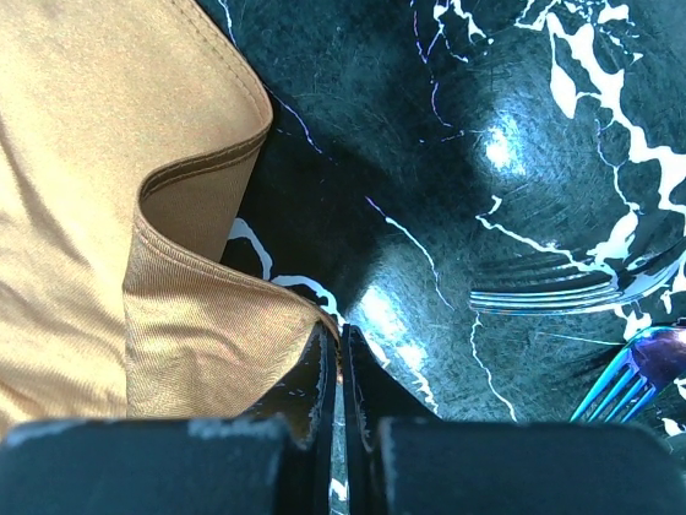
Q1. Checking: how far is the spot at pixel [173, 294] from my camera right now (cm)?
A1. 16.8 centimeters

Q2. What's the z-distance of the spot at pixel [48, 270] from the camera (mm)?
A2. 205 millimeters

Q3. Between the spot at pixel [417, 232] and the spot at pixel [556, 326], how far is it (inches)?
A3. 2.5 inches

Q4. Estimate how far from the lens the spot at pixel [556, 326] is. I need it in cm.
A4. 17.8 centimeters

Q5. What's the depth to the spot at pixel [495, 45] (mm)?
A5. 148 millimeters

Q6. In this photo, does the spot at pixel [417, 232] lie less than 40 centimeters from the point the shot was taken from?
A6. yes

